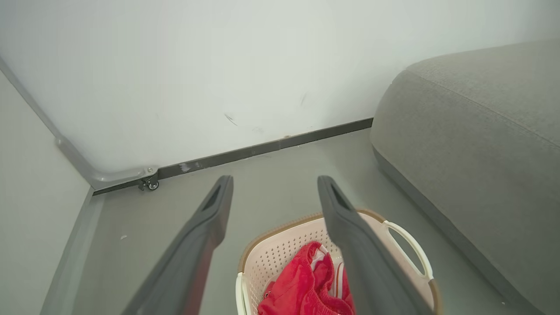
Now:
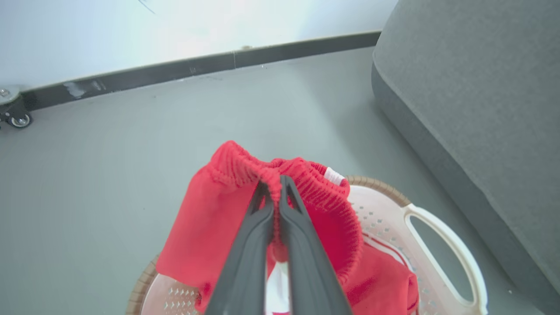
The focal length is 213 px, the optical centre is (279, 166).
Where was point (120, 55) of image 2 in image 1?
[213, 147]
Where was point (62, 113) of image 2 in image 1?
[175, 182]
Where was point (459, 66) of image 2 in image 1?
[412, 142]
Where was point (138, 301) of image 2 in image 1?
[244, 261]
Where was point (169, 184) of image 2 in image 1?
[241, 223]
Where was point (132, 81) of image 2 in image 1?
[217, 161]
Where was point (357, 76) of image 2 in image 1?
[367, 148]
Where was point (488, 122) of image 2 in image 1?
[435, 172]
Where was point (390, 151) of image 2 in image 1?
[394, 198]
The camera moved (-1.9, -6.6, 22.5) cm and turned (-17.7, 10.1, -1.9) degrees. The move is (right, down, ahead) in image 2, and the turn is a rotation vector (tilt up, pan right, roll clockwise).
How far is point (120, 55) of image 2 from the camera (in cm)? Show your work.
Match in image 1: (213, 147)
Lens distortion: too large to triangulate
Estimated depth ≈ 45.1 cm
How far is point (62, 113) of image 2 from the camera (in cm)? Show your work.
Match in image 1: (175, 182)
Lens distortion: too large to triangulate
Estimated depth ≈ 45.7 cm
